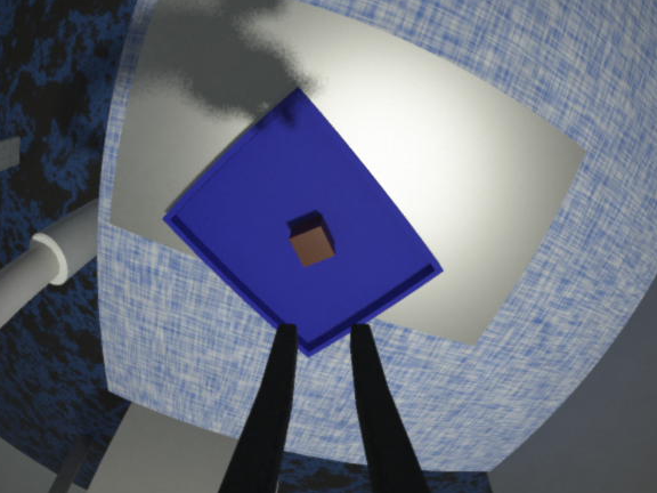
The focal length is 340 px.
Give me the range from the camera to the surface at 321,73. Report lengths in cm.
The camera is 31.9 centimeters from the surface at 321,73.
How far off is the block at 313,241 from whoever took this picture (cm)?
I'd estimate 35.4 centimeters.
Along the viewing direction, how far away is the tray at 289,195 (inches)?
Close to 14.6 inches.
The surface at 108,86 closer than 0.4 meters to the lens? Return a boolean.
false
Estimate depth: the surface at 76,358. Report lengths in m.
It's roughly 1.540 meters from the lens.
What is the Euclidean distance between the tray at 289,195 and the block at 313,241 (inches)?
Around 2.4 inches, point to point.
